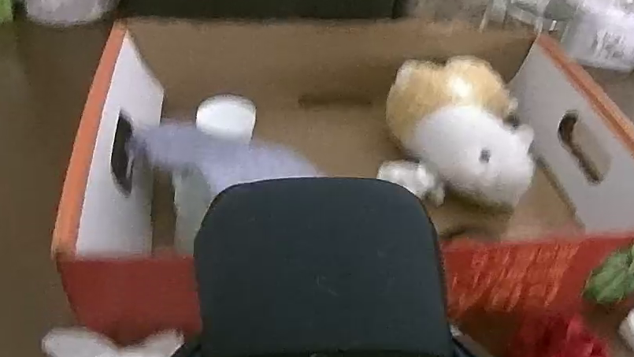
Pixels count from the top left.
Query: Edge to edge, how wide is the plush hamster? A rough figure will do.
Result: 0.12 meters
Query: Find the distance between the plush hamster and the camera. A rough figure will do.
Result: 0.37 meters
